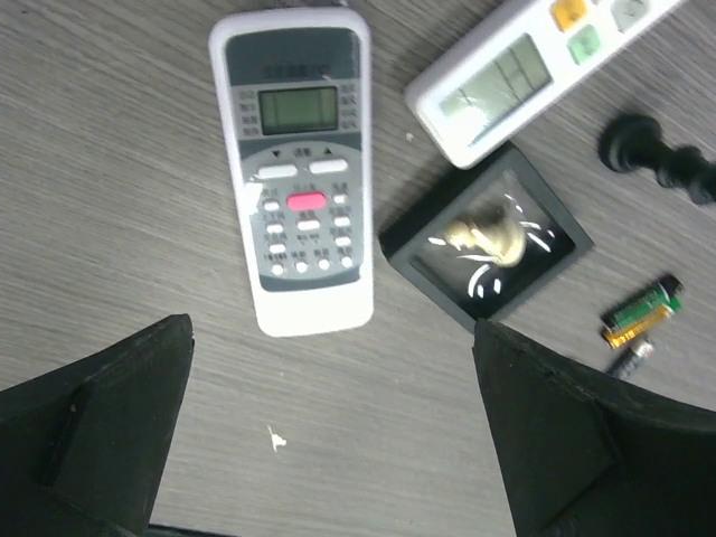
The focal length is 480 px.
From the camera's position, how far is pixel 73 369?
3.82 inches

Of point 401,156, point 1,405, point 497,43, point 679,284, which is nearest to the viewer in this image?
point 1,405

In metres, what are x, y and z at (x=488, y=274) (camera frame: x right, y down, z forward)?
(0.061, 0.003, 0.231)

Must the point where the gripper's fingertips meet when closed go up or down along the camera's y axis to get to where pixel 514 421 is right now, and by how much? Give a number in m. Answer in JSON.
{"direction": "down", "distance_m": 0.018}

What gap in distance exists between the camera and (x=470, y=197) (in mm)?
197

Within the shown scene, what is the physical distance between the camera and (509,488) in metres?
0.12

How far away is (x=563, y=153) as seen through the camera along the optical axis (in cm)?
21.4

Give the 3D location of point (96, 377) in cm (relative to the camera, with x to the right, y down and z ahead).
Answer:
(-5.1, 2.1, 9.2)

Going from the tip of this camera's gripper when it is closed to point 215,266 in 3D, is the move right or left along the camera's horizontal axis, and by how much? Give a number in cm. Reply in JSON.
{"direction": "left", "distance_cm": 5.5}

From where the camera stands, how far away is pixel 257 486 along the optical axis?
0.30 metres

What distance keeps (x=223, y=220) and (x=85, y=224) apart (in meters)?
0.06

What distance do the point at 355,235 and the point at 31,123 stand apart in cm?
12.7

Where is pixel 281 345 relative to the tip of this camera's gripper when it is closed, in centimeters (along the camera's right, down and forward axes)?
(-3.0, 2.0, 9.5)

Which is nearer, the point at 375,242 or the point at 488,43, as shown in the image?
the point at 488,43

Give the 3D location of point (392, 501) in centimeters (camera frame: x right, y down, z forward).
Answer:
(2.3, 16.2, 33.4)

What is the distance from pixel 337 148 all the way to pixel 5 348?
180 millimetres

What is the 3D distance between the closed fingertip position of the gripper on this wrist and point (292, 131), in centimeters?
7.4

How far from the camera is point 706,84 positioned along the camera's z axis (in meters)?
0.21

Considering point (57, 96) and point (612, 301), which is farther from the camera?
point (612, 301)

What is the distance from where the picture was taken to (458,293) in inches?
9.15

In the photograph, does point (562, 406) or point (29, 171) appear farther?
point (29, 171)

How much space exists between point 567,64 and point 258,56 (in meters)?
0.11

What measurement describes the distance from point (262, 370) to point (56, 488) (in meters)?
0.18

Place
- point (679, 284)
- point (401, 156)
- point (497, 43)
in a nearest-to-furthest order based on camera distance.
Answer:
point (497, 43) → point (401, 156) → point (679, 284)

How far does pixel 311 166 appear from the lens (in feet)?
0.59

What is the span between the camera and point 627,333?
271mm

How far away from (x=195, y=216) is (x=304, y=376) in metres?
0.11
